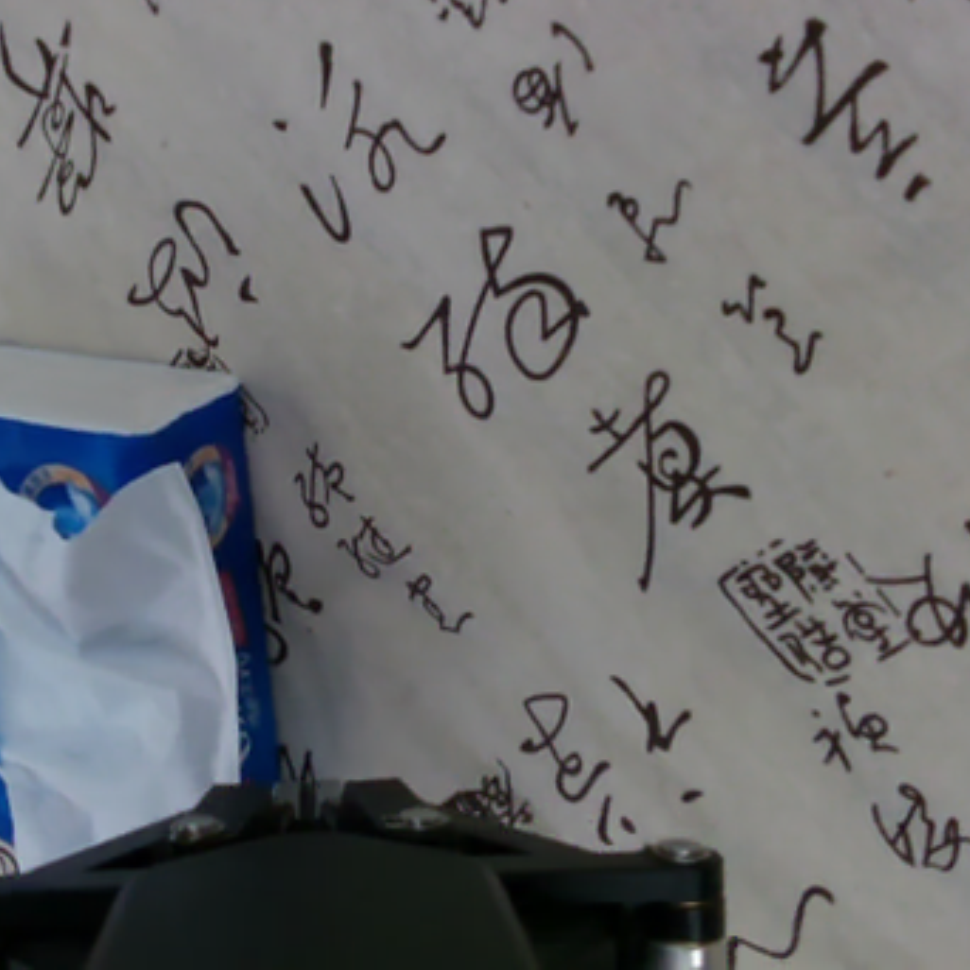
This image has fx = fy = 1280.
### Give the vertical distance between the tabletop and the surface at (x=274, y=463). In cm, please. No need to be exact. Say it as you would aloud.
zero centimetres

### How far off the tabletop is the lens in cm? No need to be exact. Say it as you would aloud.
twenty-five centimetres

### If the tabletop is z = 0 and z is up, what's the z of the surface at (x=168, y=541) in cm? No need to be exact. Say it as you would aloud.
five centimetres

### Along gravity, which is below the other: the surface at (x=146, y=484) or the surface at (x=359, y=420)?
the surface at (x=359, y=420)

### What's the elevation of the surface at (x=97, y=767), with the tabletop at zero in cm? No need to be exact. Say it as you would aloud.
five centimetres

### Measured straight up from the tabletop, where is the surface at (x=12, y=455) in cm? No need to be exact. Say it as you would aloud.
five centimetres

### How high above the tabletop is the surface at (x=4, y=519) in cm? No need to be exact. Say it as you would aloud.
five centimetres

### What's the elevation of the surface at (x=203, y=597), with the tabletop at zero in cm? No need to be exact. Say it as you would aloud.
four centimetres

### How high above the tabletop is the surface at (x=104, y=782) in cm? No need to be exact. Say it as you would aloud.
five centimetres

